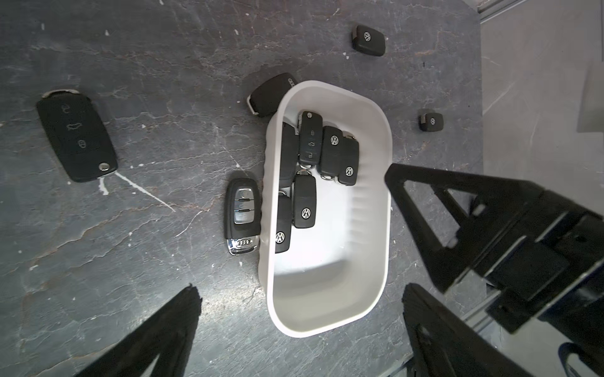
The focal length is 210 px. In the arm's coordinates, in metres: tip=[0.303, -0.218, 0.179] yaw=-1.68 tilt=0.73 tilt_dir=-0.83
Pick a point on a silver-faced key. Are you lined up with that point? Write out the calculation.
Silver-faced key: at (243, 216)
Spot straight below the gripper: (229, 238)
Gap right in the picture: about 0.014 m
Gap up in the picture: about 0.021 m
Picture right, in the arm's axes = (cos(yaw), sin(yaw)) = (cos(-1.68), sin(-1.68)) = (-0.109, -0.994)
Picture up, in the arm's axes = (-sin(yaw), cos(yaw)) = (0.994, -0.109)
Move = gap right * picture right + gap up * picture up = 0.014 * (-0.109, -0.994) + 0.021 * (0.994, -0.109) = (0.019, -0.016) m
New position = tip + move = (0.303, -0.218) + (0.019, -0.016) = (0.322, -0.234) m
Length of the move = sqrt(0.019^2 + (-0.016)^2) = 0.025 m
Lined up (within 0.02 m)? 0.025 >= 0.02, so no
